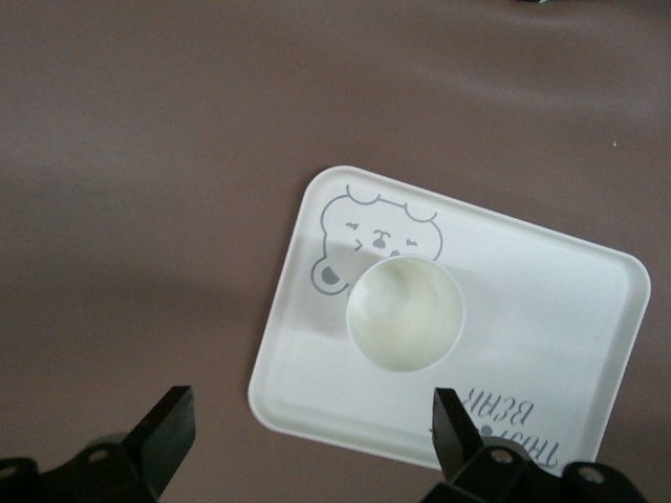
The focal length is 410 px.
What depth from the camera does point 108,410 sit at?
32.9cm

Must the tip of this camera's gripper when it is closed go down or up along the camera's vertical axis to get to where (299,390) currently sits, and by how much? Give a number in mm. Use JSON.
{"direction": "down", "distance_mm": 49}

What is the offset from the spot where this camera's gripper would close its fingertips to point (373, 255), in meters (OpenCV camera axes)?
(0.039, -0.063, 0.170)

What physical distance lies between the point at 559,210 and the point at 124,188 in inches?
14.13

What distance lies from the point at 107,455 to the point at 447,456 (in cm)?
9.9

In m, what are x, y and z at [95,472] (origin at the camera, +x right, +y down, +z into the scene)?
(-0.059, 0.053, 0.098)

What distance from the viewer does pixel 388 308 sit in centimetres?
33.8

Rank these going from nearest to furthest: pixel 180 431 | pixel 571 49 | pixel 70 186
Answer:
pixel 180 431 < pixel 70 186 < pixel 571 49

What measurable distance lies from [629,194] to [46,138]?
481 millimetres

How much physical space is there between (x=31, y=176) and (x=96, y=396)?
7.14 inches

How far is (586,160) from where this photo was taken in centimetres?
34.5

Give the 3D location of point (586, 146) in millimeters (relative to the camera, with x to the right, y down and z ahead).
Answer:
(211, -94, 344)

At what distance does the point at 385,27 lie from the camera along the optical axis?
1.063 ft

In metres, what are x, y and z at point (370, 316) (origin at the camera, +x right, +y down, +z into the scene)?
(0.026, 0.050, 0.337)

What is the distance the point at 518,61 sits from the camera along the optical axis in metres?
0.334

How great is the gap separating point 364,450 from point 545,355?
17.7 cm

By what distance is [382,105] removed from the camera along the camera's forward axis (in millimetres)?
328

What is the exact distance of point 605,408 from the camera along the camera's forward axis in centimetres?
35.5

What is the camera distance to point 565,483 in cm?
9.6

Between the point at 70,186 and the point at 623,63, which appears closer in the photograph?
the point at 70,186

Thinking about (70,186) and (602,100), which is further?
(602,100)

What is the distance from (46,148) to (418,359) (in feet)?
1.119

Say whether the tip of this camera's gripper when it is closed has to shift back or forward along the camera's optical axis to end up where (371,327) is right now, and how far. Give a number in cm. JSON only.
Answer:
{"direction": "forward", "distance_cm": 17.4}

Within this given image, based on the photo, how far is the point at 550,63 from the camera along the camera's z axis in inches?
13.25

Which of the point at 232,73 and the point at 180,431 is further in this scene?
the point at 232,73

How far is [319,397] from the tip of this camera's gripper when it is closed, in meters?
0.182

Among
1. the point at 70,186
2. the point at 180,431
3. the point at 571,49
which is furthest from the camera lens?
the point at 571,49
